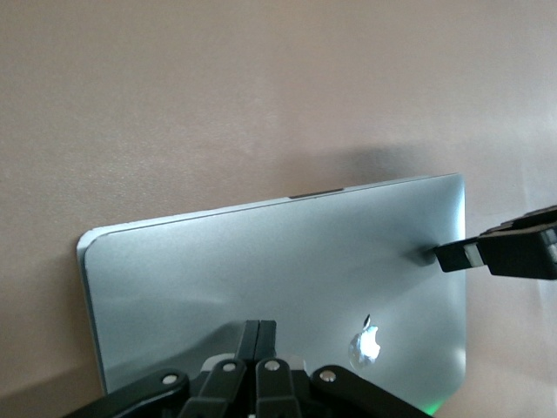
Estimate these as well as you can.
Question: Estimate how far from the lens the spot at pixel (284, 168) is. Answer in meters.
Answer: 0.229 m

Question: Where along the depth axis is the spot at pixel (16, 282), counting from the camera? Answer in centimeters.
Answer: 14.3 cm

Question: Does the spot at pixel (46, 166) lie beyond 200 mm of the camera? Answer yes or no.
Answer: No

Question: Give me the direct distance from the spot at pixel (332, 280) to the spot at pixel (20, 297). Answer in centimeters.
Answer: 17.7 cm

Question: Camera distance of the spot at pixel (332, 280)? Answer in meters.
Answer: 0.240 m

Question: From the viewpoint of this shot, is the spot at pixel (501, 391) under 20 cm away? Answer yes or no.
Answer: No

